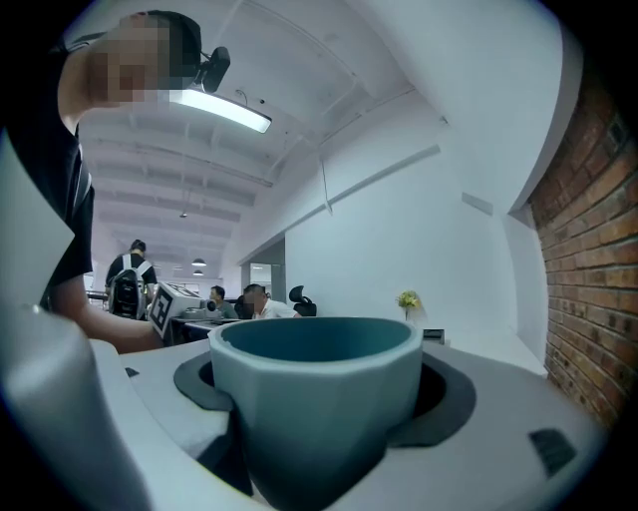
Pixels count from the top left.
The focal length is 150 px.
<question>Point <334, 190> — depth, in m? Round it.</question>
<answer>1.6m</answer>
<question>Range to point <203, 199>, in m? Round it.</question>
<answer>3.2m</answer>
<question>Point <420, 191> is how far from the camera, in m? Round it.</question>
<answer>1.0m</answer>
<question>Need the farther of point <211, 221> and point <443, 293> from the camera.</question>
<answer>point <211, 221></answer>
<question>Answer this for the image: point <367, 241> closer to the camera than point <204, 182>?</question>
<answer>yep</answer>
